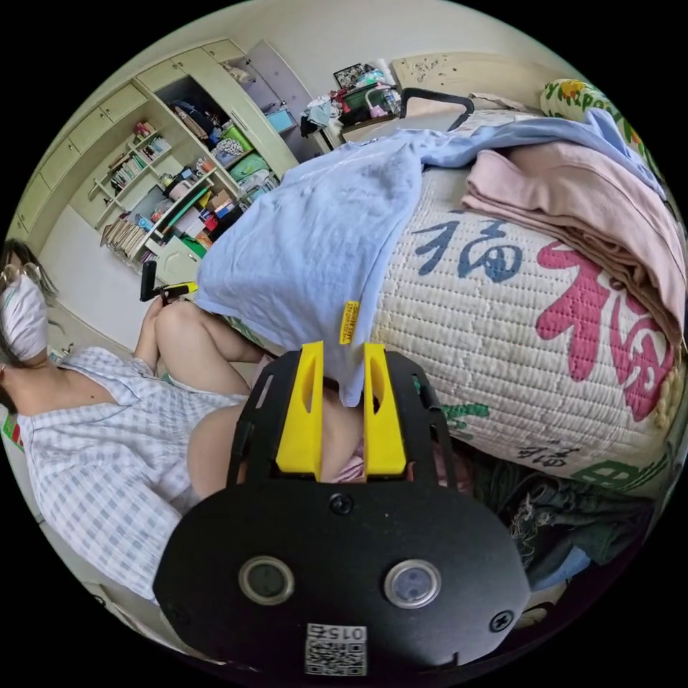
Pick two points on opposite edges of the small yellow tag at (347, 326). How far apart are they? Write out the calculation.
True size: about 3.8 cm
Edge pixels: (344, 344), (353, 301)
Apparent size = sqrt((353 - 344)^2 + (344 - 301)^2) = 44 px
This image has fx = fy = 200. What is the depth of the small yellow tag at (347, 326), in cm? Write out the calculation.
Distance from the camera = focal length * true size / apparent size = 200 * 3.8 / 44 = 17.3 cm
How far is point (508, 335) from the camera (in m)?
0.119
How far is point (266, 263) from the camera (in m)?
0.258
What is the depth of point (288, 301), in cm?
23.7
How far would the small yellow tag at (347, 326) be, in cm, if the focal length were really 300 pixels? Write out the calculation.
Distance from the camera = focal length * true size / apparent size = 300 * 3.8 / 44 = 25.9 cm
